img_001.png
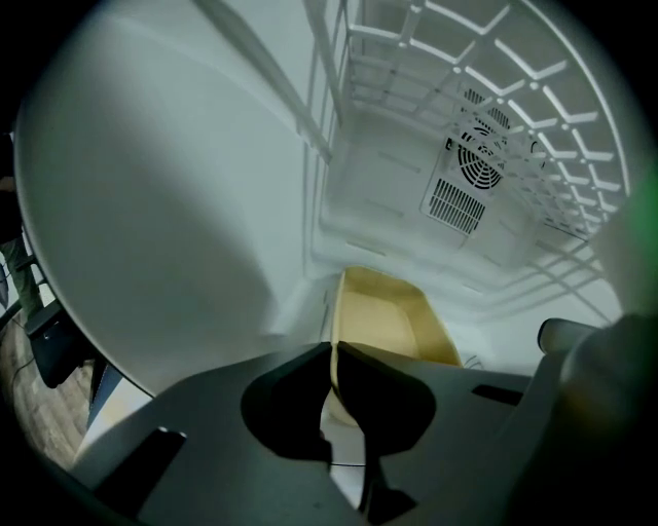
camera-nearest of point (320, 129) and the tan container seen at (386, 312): Point (320, 129)
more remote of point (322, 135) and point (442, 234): Point (442, 234)
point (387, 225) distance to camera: 0.197 meters
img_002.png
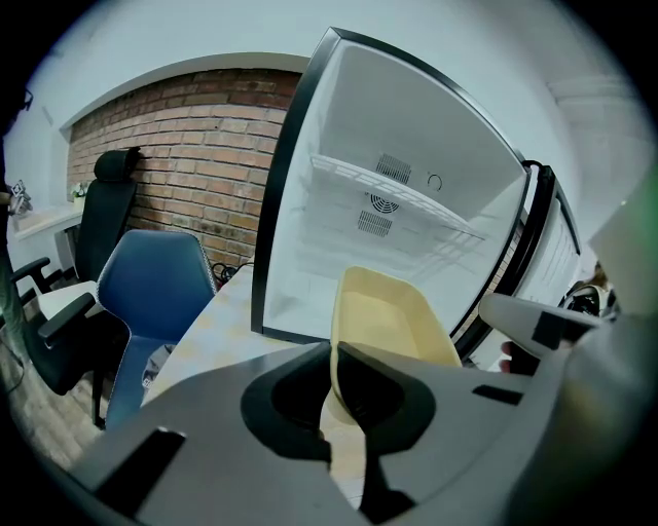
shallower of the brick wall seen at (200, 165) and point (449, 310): Point (449, 310)
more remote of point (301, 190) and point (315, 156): Point (301, 190)
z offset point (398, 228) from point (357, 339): 0.254 meters
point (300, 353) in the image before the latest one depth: 0.085 meters
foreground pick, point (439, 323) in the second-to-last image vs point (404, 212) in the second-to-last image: Point (439, 323) in the second-to-last image
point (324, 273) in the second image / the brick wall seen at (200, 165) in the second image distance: 0.665 meters
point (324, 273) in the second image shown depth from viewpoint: 0.447 meters
